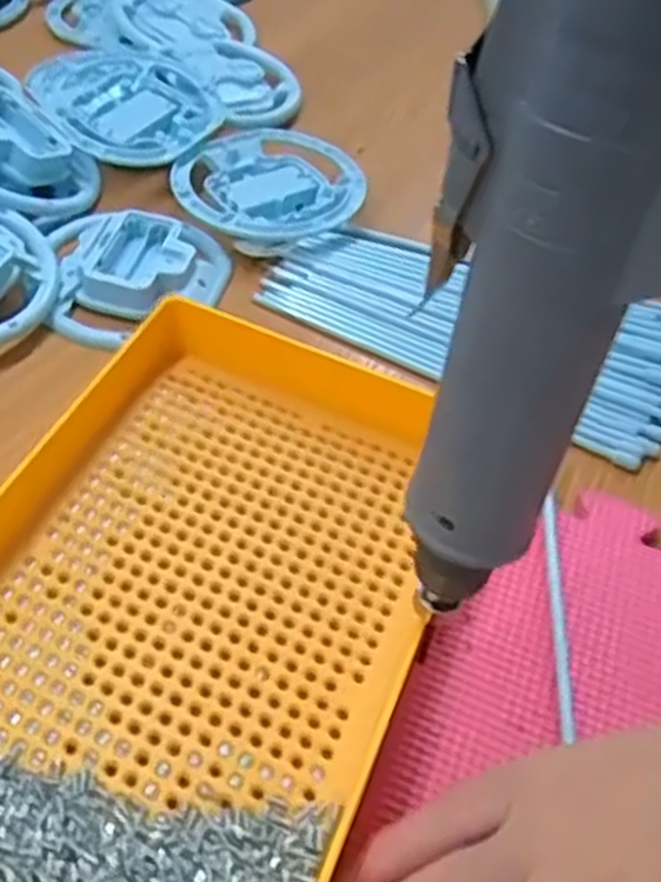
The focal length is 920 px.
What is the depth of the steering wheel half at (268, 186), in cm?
50.8
